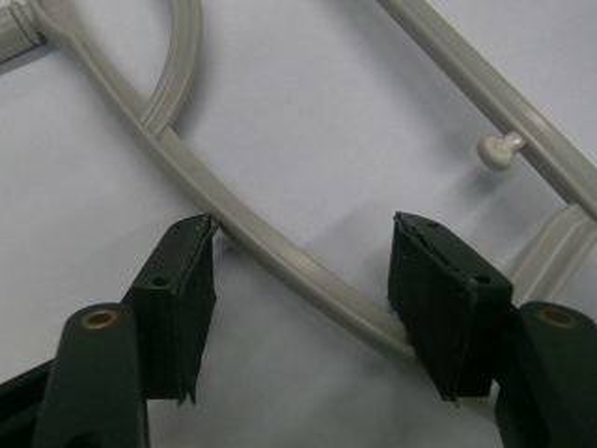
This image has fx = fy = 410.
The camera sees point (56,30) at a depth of 12.3cm.
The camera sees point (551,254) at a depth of 9.1cm.
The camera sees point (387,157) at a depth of 12.3cm.
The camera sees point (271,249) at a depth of 9.3cm.
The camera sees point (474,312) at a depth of 6.8cm.
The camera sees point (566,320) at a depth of 6.8cm.
